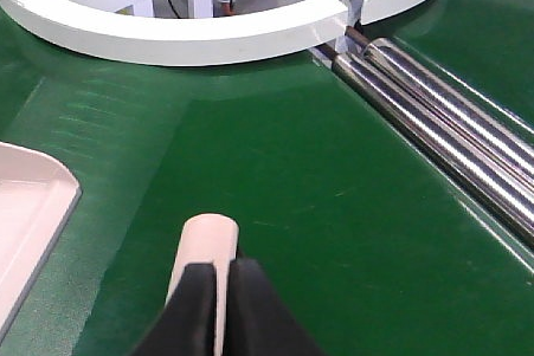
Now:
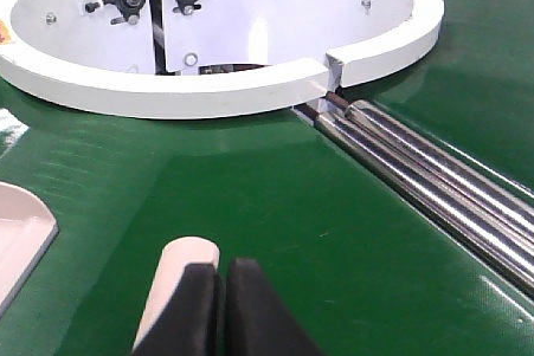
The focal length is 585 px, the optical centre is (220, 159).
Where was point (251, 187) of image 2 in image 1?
[268, 141]
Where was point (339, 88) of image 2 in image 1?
[358, 23]
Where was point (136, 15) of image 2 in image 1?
out of view
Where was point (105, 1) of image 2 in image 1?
out of view
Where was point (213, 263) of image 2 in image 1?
[233, 240]
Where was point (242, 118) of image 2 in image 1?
[258, 62]
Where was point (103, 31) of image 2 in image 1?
out of view
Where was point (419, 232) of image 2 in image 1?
[435, 190]
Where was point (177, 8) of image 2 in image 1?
out of view
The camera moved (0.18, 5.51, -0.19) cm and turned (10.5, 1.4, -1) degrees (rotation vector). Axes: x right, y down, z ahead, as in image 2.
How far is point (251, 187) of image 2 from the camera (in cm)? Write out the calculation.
Same point in image 1: (268, 141)
Lens distortion: small
With the camera's turn undone = (268, 141) rotated by (-10.5, -1.4, 1) degrees = (253, 250)
Parallax in y = 250 - 187 = 63 px
Pixels from centre = 250 - 159 = 91 px
Depth = (focal length * move down - pixels from centre * move ahead) / parallax = (585 * 5.51 - 91 * (-0.19)) / 63 = (3223.35 - (-17.29)) / 63 = 3240.64 / 63 = 51.4 cm
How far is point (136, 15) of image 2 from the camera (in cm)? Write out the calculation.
Same point in image 1: out of view, so can't triangulate
Estimated depth: about 104.3 cm
